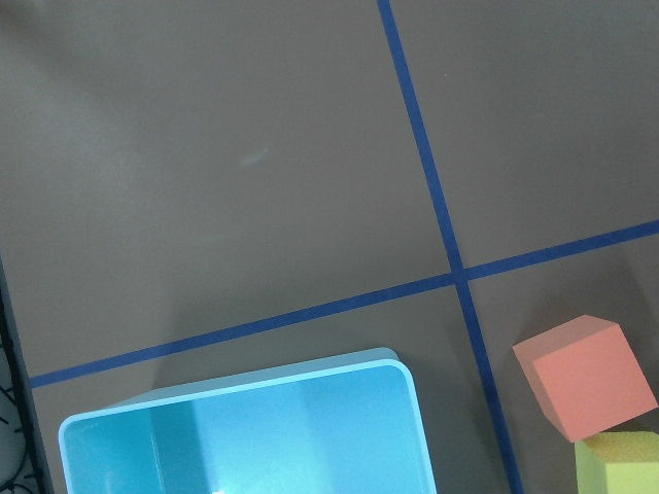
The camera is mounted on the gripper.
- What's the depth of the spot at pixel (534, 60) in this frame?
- 40.1 cm
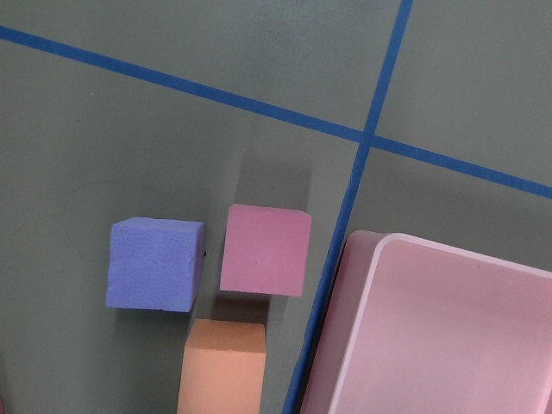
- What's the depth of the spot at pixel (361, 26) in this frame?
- 33.7 cm
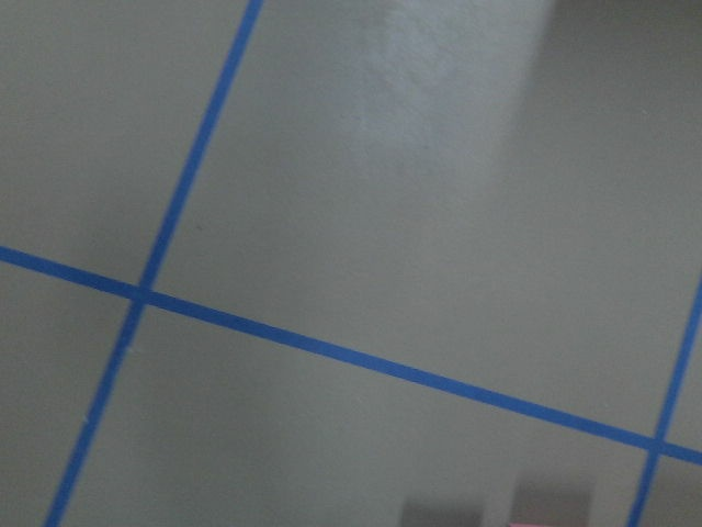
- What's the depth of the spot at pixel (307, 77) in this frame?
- 36.6 cm
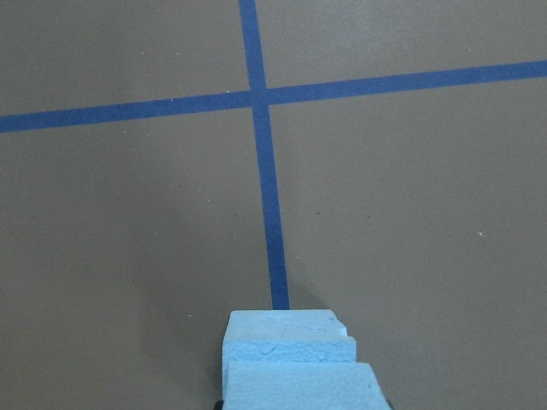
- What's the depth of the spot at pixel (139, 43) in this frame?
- 24.8 cm
